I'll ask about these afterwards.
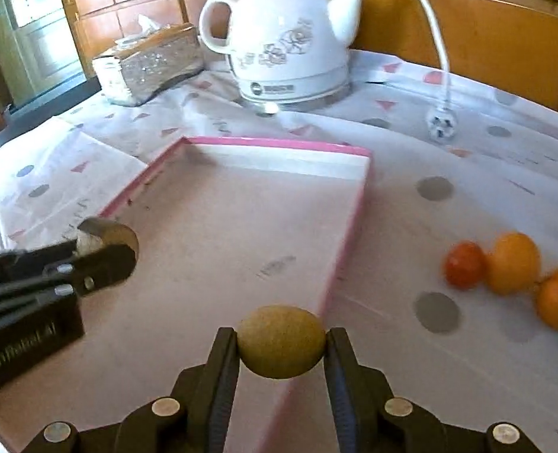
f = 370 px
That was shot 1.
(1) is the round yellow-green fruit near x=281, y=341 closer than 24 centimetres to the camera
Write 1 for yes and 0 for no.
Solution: 1
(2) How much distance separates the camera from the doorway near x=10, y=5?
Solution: The doorway near x=10, y=5 sits about 252.6 centimetres away.
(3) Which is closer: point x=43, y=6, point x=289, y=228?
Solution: The closer one is point x=289, y=228.
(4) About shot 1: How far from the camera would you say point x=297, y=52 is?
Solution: Estimated at 36.9 centimetres.
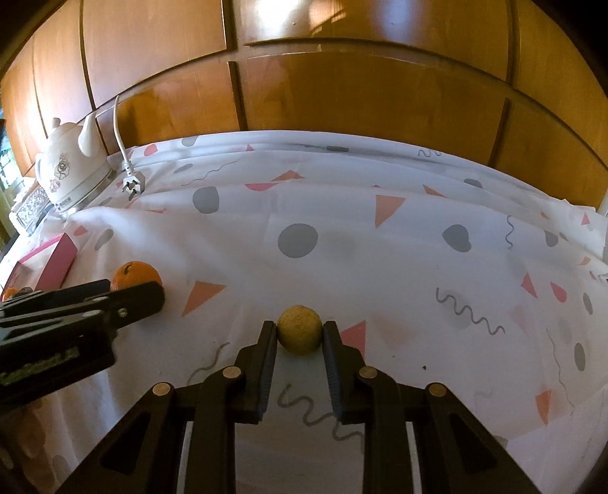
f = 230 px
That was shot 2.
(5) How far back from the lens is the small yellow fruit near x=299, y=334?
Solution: Looks like 11.1 centimetres.
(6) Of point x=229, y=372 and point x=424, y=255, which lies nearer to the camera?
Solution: I'd say point x=229, y=372.
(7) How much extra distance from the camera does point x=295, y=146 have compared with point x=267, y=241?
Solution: Around 10.8 centimetres deeper.
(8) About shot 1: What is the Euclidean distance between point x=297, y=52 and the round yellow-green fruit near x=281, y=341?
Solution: Somewhere around 34.8 centimetres.
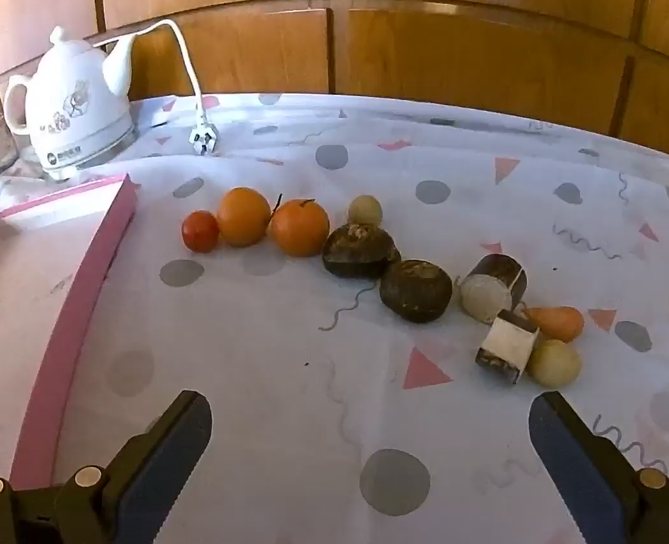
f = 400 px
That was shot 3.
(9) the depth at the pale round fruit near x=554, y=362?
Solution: Looks like 17.1 centimetres.
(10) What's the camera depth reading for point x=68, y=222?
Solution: 30.9 centimetres from the camera.
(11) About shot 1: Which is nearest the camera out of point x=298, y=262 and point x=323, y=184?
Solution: Point x=298, y=262.
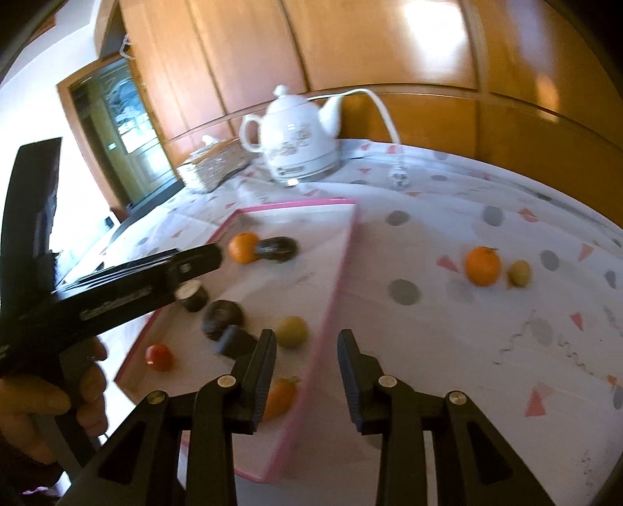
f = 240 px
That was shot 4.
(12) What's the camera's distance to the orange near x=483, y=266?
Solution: 17.0 centimetres from the camera.
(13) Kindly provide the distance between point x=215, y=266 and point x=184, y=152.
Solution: approx 124.3 centimetres
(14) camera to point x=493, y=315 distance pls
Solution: I'd estimate 16.3 centimetres.
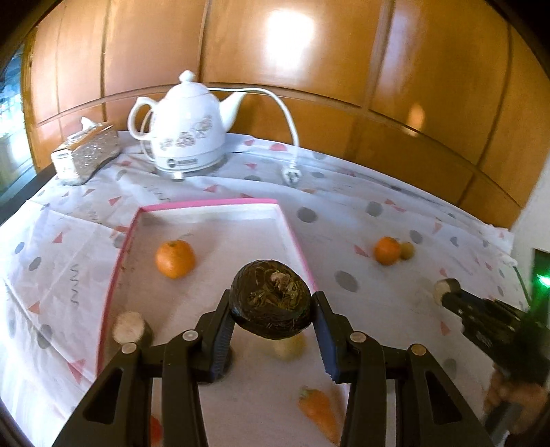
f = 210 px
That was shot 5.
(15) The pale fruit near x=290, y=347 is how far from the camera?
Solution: Looks like 14.6 centimetres.
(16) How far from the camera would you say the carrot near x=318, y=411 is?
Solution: Close to 11.1 centimetres.
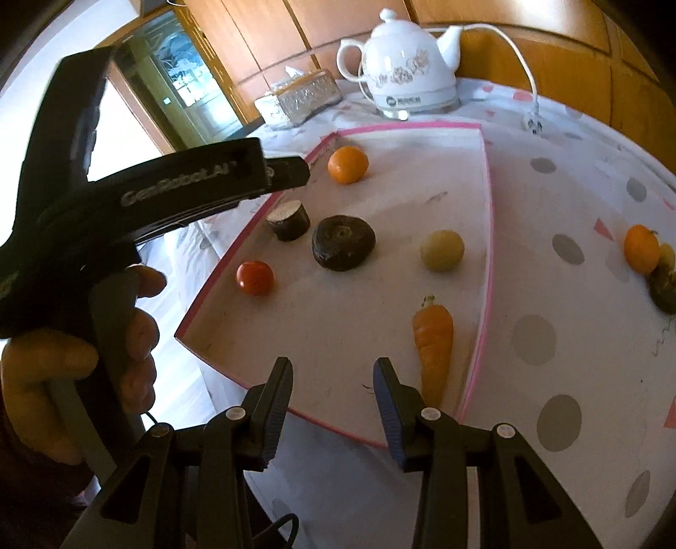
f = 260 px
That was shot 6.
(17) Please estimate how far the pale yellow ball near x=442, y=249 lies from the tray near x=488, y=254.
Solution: It's about 3.4 centimetres.
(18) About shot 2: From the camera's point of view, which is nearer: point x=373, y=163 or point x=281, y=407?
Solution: Pretty sure it's point x=281, y=407.
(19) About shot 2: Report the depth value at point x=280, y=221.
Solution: Somewhere near 18.8 centimetres.
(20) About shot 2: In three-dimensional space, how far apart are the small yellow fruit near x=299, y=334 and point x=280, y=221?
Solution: It comes to 10.5 centimetres.
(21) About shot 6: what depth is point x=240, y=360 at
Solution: Point x=240, y=360 sits about 16.5 centimetres away.
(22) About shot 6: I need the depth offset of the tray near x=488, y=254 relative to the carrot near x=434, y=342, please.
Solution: The tray near x=488, y=254 is farther by 2.6 centimetres.
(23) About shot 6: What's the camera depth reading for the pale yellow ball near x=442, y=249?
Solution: Looks like 13.9 centimetres.
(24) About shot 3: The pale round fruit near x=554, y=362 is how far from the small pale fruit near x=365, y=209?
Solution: Around 16.6 centimetres, point to point.
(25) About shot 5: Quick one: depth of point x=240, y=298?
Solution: Roughly 9.8 centimetres.
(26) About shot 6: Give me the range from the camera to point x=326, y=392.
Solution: Maybe 13.5 centimetres.
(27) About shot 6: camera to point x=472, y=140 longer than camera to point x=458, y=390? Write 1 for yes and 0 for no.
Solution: 1
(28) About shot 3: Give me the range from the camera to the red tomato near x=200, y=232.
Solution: That's 25.7 centimetres.
